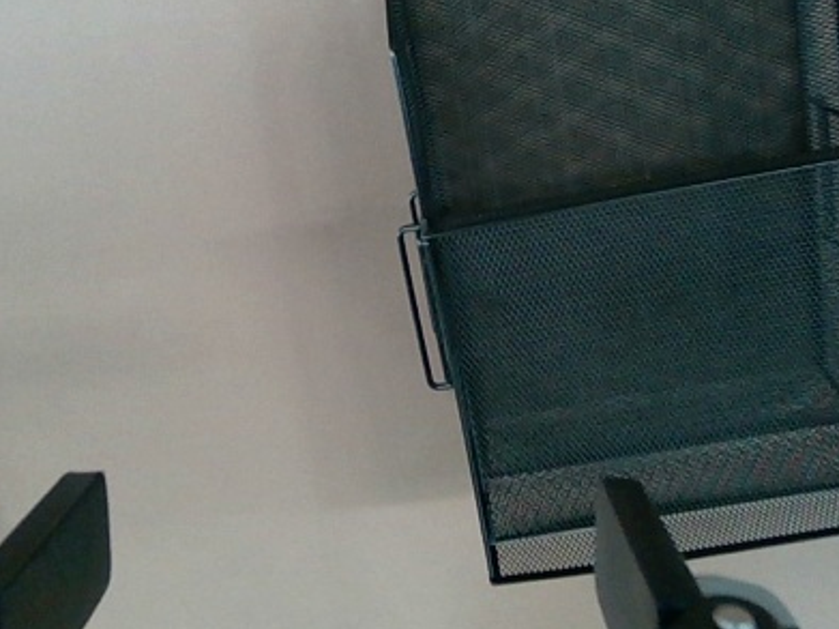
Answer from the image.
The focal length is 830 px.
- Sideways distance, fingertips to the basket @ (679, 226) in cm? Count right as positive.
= +18.7
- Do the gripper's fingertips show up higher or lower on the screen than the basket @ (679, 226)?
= lower
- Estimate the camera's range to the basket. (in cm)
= 54.2
